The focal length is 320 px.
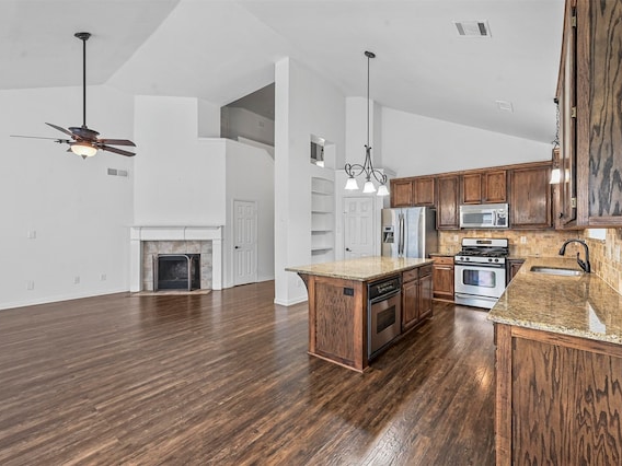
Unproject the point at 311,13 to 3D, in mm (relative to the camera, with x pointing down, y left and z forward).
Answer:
(-2547, -15, 3753)

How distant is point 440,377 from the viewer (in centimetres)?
281

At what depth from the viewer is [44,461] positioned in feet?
6.31

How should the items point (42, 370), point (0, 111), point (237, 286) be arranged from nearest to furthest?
point (42, 370), point (0, 111), point (237, 286)

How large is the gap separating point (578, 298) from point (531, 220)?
3670mm

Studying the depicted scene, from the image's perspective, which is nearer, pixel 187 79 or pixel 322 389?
pixel 322 389

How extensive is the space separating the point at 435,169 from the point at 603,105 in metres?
5.42

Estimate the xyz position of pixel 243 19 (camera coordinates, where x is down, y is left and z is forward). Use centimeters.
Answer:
(-299, 93, 456)

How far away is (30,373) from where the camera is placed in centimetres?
308

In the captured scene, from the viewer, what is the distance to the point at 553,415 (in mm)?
1397

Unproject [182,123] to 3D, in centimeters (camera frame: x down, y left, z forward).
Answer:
(-235, 273, 705)

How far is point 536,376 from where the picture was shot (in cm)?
144

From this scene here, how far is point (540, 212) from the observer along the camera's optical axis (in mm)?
4946

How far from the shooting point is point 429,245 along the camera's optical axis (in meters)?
5.85

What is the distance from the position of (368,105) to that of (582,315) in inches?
220

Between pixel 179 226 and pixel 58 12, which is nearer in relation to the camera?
pixel 58 12

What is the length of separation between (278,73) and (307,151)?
1.43 metres

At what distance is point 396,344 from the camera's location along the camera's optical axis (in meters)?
3.61

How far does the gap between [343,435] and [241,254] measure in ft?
19.5

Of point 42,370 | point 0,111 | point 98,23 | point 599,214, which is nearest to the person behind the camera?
point 599,214

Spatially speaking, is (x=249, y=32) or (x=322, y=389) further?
(x=249, y=32)

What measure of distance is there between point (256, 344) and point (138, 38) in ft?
15.5

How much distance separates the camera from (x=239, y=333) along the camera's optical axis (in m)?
4.13
